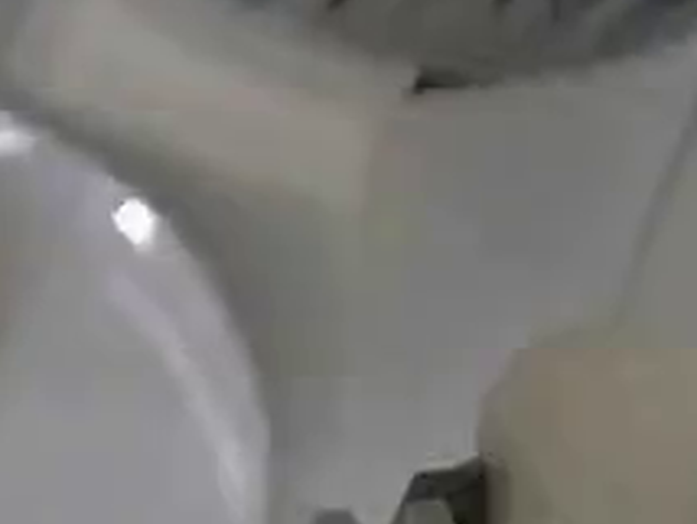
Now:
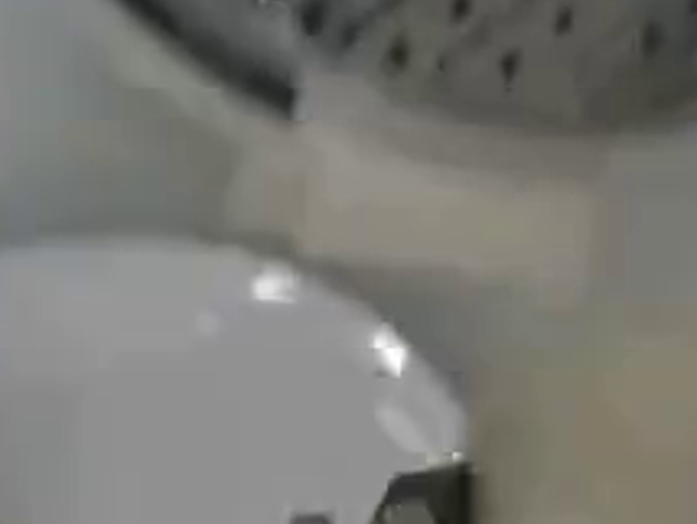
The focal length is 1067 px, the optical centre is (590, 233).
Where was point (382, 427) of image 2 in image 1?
[153, 355]
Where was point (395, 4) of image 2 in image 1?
out of view
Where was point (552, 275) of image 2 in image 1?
[376, 244]
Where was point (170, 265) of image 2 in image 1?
out of view
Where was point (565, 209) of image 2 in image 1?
[405, 181]
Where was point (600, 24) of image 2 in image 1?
out of view
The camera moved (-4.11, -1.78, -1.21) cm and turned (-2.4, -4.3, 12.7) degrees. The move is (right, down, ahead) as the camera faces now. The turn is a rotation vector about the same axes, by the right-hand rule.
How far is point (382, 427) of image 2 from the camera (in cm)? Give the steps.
Same point in image 1: (153, 355)
Lens distortion: small
Corrected for the turn = (153, 355) rotated by (2.4, 4.3, -12.7) degrees = (276, 389)
Shift in x = 276 − 382 = -106 px
Pixels from centre = 276 − 590 = -314 px
Depth = (focal length × move right − pixels from centre × move ahead) / shift = (1067 × (-4.11) − (-314) × (-1.21)) / (-106) = (-4385.37 − 379.94) / (-106) = -4765.31 / (-106) = 45.0 cm
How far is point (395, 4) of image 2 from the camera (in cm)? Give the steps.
Same point in image 1: out of view, so can't triangulate
Depth ≈ 31.2 cm
